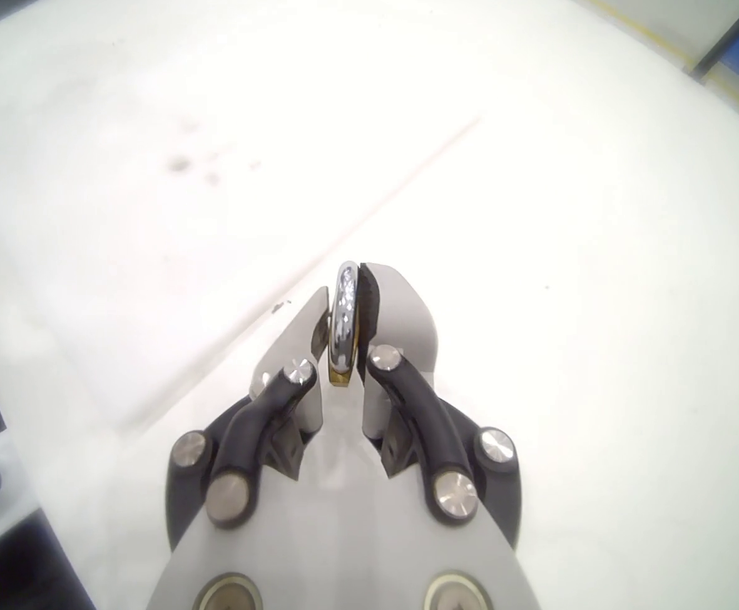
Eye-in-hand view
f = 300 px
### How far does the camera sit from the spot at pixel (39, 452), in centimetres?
12.9 centimetres.

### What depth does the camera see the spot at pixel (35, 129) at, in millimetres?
187 millimetres.

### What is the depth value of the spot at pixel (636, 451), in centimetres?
15.4 centimetres.

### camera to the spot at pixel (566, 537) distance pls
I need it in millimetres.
138 millimetres.

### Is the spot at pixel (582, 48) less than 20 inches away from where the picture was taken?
Yes.

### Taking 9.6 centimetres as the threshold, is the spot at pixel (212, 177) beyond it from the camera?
Yes.

